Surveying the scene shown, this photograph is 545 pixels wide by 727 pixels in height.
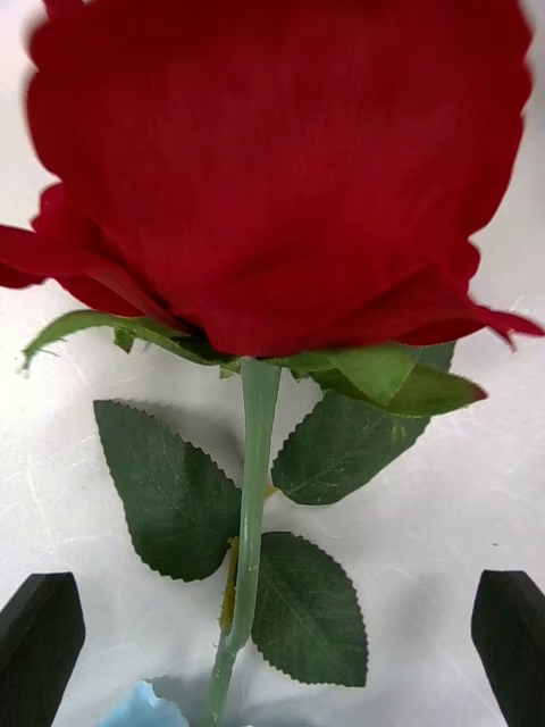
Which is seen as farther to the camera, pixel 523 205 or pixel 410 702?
pixel 410 702

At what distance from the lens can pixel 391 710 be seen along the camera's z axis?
138 millimetres

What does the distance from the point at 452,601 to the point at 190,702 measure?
0.289ft

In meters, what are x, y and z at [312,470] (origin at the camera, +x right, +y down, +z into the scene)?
(0.012, 0.028, 0.120)

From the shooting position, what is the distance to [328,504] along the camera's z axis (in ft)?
0.42

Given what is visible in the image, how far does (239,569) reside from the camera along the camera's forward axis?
0.12 metres

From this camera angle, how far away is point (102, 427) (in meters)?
0.13

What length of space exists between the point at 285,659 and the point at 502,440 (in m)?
0.09

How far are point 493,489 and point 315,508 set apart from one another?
0.169ft

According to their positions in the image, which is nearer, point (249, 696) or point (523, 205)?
point (523, 205)

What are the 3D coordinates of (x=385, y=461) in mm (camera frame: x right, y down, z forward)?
(33, 27, 125)

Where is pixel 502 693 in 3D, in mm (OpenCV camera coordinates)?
(45, 63, 85)

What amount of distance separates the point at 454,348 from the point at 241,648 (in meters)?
0.10

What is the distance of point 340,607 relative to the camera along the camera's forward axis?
0.431 ft

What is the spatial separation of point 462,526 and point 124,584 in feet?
0.34

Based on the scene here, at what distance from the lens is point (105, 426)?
0.411ft

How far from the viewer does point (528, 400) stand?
0.12 metres

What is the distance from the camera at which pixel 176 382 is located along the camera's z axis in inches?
4.95

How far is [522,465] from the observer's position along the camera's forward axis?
126 mm

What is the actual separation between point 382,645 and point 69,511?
0.338 ft
